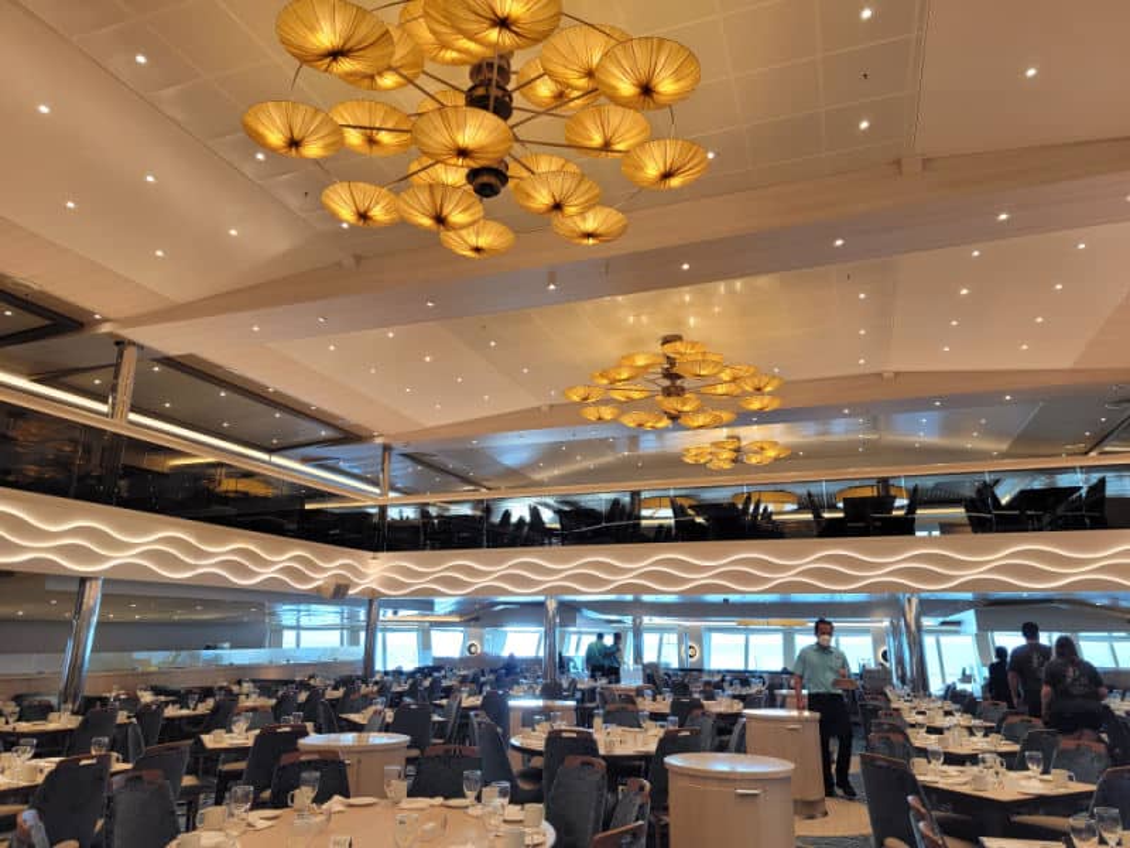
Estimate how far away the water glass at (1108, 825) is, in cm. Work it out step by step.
Endpoints: (1104, 807), (1114, 847)
Real size ≈ 16.1 cm
Apparent size = √((1114 − 1104)² + (847 − 807)²) = 41 px
Focal length ≈ 780 px
Depth = focal length × real size / apparent size = 780 × 16.1 / 41 = 306.3 cm
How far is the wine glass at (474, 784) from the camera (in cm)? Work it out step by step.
Endpoints: (473, 769), (473, 803)
Real size ≈ 16.5 cm
Apparent size = 803 − 769 = 34 px
Depth = focal length × real size / apparent size = 780 × 16.5 / 34 = 378.5 cm
